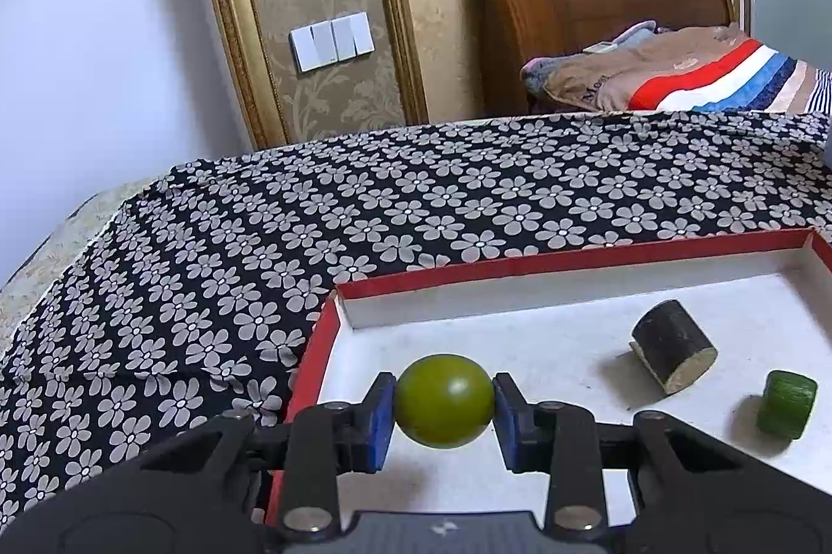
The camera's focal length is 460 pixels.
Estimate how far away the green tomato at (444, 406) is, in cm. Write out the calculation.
True size ≈ 3.0 cm
Opposite edges: (444, 354), (444, 448)
Size in pixels = 448 − 354 = 94 px
Distance from the camera = focal length × true size / size in pixels = 460 × 3.0 / 94 = 14.7 cm
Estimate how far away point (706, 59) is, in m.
1.140
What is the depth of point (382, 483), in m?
0.194
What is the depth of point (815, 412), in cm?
17.5
